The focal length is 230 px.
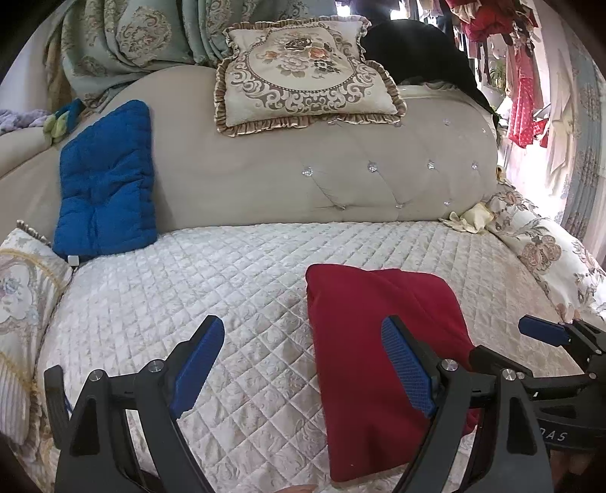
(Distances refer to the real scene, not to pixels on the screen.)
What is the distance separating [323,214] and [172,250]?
0.392 m

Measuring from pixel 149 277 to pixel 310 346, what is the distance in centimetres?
37.6

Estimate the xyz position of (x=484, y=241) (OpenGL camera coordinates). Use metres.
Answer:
(0.491, 0.035, -0.488)

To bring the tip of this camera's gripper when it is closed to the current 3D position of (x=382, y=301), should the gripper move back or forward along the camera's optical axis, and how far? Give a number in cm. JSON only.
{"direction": "forward", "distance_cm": 13.0}

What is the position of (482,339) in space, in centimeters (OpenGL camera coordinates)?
(27.1, -12.9, -25.7)

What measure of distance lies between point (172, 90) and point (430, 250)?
0.780 meters

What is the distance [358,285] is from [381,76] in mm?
569

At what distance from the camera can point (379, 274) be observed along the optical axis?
0.306 meters

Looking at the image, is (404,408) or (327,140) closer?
(404,408)

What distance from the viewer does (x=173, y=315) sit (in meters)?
0.340

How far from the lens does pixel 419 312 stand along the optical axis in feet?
0.790

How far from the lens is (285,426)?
0.200 metres

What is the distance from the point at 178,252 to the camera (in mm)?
498

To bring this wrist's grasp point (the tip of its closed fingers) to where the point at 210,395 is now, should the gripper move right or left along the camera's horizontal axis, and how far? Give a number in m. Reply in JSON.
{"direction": "left", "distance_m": 0.113}

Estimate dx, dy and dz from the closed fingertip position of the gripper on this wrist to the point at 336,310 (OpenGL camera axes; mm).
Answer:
(39, -30, -128)

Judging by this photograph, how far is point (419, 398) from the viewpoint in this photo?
64 millimetres

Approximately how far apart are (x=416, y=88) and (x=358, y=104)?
0.255m

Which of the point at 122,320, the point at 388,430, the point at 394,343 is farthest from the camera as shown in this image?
the point at 122,320

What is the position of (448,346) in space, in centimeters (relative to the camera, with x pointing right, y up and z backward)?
(15.3, -9.8, -19.7)

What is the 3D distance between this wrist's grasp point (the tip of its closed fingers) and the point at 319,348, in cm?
12.2

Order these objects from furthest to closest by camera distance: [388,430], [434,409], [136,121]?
[136,121] > [388,430] > [434,409]

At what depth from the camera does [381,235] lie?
0.517 metres

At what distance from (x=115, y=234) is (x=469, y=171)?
39.62 inches

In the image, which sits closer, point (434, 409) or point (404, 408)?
point (434, 409)

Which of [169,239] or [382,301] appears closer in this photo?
[382,301]

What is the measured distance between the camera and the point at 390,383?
181mm

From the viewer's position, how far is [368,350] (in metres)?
0.213
